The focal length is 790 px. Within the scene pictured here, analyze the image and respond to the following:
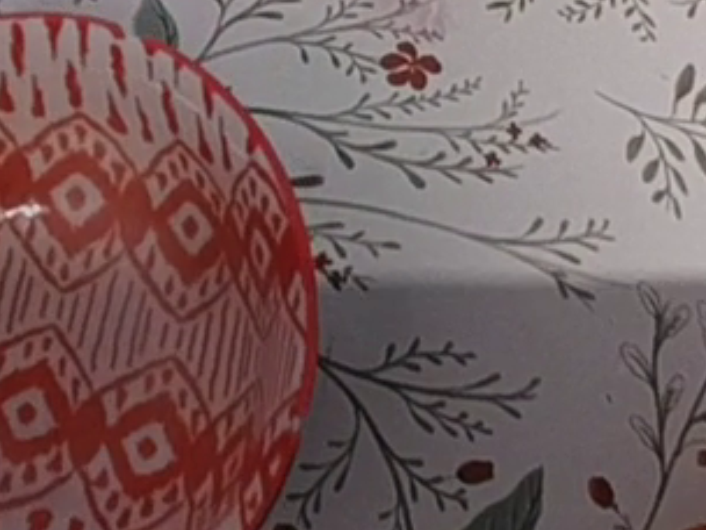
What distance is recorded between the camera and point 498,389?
0.595 feet

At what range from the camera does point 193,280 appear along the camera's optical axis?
6.59 inches

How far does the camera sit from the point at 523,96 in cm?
20.1

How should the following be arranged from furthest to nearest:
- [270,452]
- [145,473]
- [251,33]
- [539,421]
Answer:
[251,33] → [539,421] → [145,473] → [270,452]

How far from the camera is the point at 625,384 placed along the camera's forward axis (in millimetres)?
182

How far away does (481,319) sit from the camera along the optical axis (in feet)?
0.61

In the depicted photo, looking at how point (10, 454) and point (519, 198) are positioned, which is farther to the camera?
point (519, 198)

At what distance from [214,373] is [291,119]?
0.227ft

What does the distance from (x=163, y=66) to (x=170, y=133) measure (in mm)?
16

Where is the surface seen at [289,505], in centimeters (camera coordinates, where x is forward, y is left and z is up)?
(17.3, 1.5, -5.4)

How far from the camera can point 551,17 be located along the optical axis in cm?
20.7

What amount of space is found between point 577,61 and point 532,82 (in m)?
0.01

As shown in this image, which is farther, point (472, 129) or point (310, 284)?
point (472, 129)

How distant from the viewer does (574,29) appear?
20.7 cm

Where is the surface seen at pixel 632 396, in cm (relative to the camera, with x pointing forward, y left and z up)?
(18.1, -6.7, -3.2)

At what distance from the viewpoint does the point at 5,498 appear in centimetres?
15.6

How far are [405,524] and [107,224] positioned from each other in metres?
0.09

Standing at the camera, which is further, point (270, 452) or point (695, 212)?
point (695, 212)

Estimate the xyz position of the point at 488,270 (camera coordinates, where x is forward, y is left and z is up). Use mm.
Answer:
(188, -33, -1)

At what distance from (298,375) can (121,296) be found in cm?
6.4

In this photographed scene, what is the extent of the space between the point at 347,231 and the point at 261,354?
2.01 inches

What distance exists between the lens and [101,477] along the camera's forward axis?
16.0cm

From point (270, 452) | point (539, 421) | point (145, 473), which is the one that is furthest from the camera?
point (539, 421)
